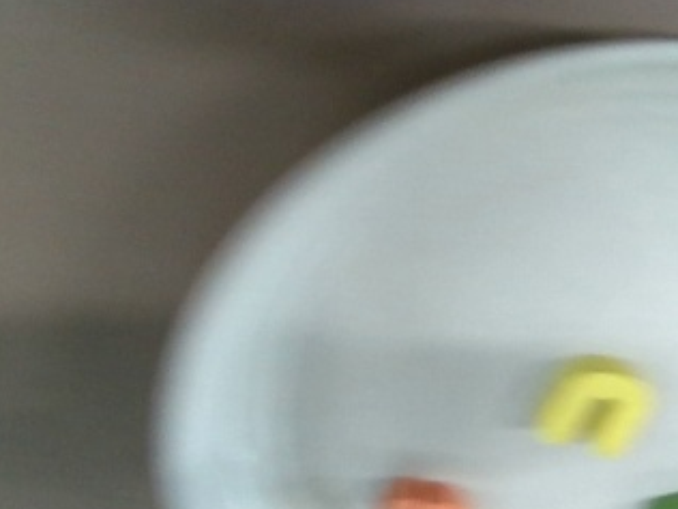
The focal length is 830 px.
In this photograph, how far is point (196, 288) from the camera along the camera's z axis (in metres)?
0.194

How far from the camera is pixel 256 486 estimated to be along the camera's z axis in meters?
0.202

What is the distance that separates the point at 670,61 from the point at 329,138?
6.9cm

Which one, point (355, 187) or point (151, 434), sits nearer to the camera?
point (355, 187)

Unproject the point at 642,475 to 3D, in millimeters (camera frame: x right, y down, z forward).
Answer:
(81, 59, 210)

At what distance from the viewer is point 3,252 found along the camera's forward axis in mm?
192

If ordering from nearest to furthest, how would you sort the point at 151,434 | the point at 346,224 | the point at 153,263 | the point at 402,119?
the point at 402,119, the point at 346,224, the point at 153,263, the point at 151,434

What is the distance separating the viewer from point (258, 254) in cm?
16.3

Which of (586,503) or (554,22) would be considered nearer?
(554,22)

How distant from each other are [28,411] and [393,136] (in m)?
0.119

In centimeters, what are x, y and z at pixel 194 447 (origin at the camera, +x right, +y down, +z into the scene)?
(-3.1, 4.3, 18.6)

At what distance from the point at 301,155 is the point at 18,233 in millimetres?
63

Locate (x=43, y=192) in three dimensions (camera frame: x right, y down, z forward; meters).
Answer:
(-0.060, -0.012, 0.185)

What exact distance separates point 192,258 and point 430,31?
0.071 metres

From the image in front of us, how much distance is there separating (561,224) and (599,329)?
1.19 inches

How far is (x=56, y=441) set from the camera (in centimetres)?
21.6

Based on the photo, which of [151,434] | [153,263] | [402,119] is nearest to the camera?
[402,119]

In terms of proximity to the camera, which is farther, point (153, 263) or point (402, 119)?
point (153, 263)

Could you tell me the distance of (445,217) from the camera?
177 millimetres

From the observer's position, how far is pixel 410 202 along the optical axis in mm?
173

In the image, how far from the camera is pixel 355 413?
0.202 meters

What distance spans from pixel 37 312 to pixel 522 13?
12.5 centimetres

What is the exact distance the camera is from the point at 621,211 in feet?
0.578
